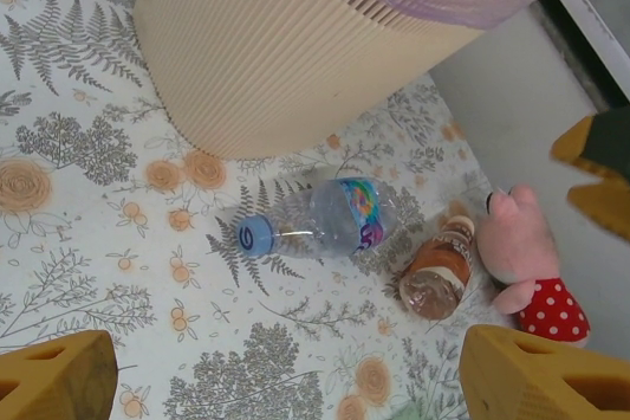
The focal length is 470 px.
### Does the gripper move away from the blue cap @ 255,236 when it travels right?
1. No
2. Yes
2. Yes

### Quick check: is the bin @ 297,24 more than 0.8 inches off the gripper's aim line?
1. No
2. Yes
2. Yes

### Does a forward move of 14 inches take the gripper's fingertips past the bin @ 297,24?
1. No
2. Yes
2. Yes

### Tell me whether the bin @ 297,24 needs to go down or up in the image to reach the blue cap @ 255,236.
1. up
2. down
2. down

